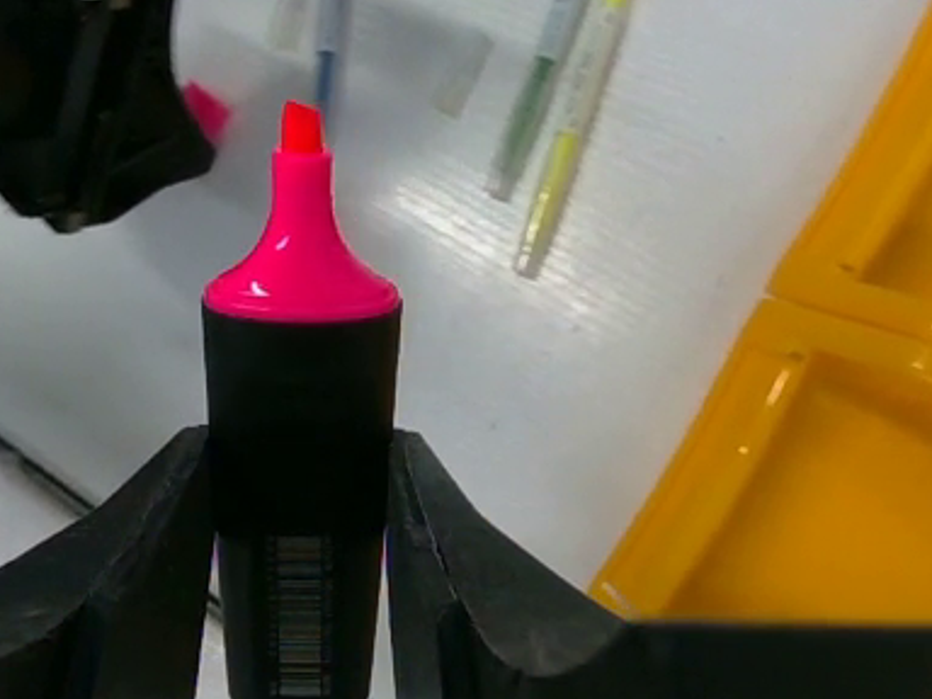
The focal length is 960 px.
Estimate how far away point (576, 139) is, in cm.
34.9
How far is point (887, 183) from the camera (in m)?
0.277
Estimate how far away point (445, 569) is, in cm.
9.0
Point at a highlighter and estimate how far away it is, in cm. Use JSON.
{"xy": [302, 326], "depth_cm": 12.7}
